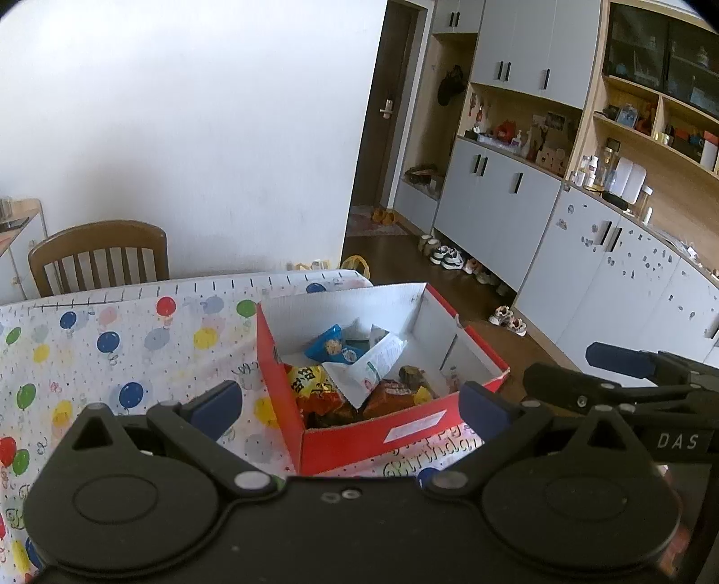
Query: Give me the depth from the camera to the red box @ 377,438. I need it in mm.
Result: 343
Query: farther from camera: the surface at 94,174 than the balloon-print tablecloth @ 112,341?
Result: yes
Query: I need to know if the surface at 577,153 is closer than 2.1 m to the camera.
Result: yes
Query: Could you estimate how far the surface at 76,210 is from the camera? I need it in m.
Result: 0.871
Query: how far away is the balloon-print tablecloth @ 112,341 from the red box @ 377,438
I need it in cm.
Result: 44.1
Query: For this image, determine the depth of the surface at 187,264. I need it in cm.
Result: 122.4
